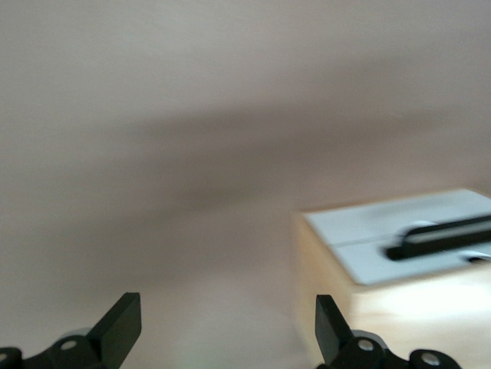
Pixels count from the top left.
Looking at the wrist camera feed, what's the up/down separation between the box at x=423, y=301 and the gripper's pointing line?
A) 90 millimeters up
B) 90 millimeters down
Answer: B
How much more forward travel do the fingers need to be level with the box?
A) 86 millimeters
B) 40 millimeters
C) 19 millimeters
D) 182 millimeters
Answer: D
Relative to where the hand is now, is the box left or right?
A) left
B) right
Answer: B
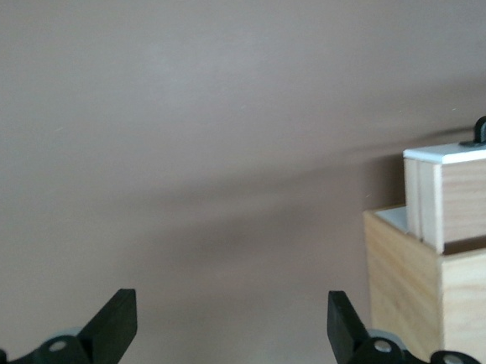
Looking at the wrist camera feed, what's the up/down separation between the handle and the gripper's pointing line?
A) 102 millimeters down
B) 102 millimeters up
Answer: B
How much more forward travel do the fingers need to be level with the handle?
A) 269 millimeters
B) 1996 millimeters
C) 525 millimeters
D) 1024 millimeters
Answer: A
Relative to where the hand is now, is the handle left or right?
A) left
B) right
Answer: B
